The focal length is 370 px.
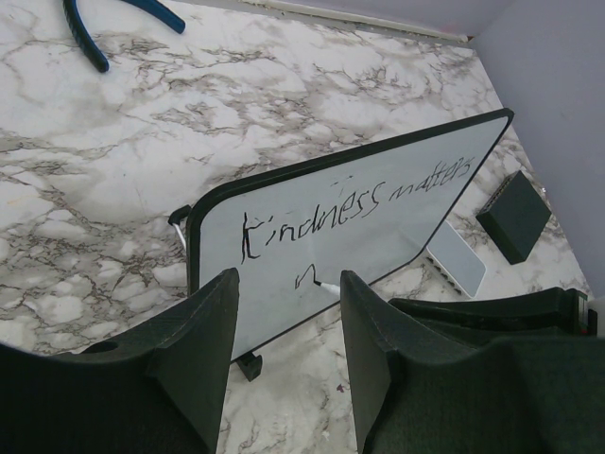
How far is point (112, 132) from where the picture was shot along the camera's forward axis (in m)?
0.362

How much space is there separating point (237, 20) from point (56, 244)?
36.7cm

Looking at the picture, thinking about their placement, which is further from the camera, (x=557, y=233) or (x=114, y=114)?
(x=557, y=233)

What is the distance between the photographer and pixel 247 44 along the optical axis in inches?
19.08

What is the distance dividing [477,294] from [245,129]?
1.302ft

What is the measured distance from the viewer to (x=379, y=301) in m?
0.108

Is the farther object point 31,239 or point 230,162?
point 230,162

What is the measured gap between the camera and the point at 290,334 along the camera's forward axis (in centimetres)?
38.0

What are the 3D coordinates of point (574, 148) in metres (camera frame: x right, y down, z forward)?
(0.517, -0.159, 0.704)

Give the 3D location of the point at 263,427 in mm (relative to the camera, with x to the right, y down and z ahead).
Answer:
(-39, 180, 337)

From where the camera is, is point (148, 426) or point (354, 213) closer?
point (148, 426)

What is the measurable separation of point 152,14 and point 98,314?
34.5cm

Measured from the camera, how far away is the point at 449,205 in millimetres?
390

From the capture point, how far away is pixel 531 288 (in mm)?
600

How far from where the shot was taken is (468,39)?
0.826 m

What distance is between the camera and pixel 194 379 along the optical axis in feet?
0.296

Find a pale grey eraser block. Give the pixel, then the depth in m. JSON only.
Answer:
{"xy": [455, 260], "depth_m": 0.504}

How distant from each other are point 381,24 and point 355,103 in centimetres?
22.3
